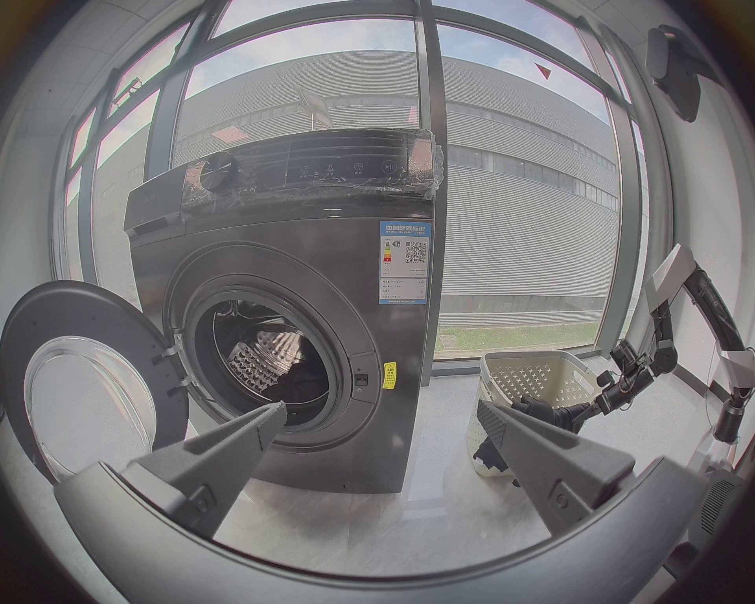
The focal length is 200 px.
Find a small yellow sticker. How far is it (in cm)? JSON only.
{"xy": [389, 380], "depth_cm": 32.2}
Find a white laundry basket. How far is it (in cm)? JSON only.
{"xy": [557, 378], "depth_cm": 57.4}
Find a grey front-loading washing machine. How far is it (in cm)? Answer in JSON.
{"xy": [281, 258], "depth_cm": 26.4}
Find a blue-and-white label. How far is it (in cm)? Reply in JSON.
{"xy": [405, 242], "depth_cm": 25.6}
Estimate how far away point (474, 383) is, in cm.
95.4
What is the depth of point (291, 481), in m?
0.45
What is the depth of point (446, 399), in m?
0.87
